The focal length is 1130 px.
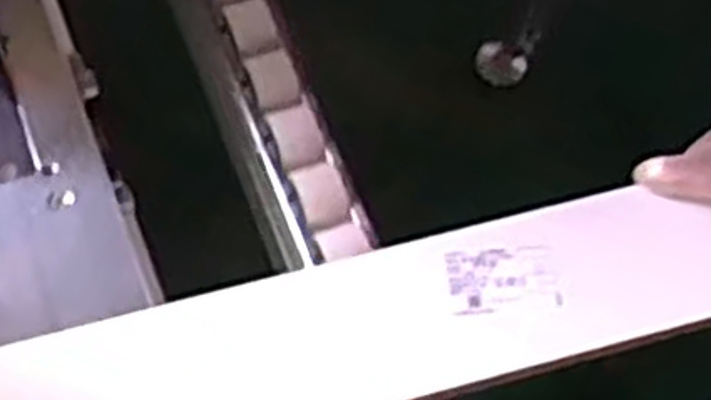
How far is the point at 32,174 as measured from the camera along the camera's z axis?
589 millimetres

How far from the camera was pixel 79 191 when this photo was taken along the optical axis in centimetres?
59.0

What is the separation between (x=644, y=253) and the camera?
573 millimetres

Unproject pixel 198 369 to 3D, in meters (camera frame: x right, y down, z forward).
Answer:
(-0.075, 0.080, 0.531)

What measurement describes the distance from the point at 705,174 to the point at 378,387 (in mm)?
190

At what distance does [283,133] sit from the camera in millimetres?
619

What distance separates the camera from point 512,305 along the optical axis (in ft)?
1.82

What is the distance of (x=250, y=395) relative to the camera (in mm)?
527

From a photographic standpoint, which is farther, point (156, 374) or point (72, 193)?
point (72, 193)

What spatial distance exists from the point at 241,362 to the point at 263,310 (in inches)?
1.12

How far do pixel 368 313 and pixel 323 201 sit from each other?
0.08m

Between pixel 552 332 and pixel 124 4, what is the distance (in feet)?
3.62

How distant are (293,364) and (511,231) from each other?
0.13 meters

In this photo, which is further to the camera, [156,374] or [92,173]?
[92,173]

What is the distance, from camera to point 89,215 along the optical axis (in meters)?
0.58

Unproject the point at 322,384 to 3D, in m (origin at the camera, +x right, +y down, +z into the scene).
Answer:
(-0.016, 0.087, 0.533)

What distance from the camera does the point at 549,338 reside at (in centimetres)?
54.7

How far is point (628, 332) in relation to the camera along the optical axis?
550 mm

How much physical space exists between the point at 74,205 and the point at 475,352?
0.722 feet

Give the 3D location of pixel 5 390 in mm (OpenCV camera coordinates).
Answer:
(-163, 89, 515)
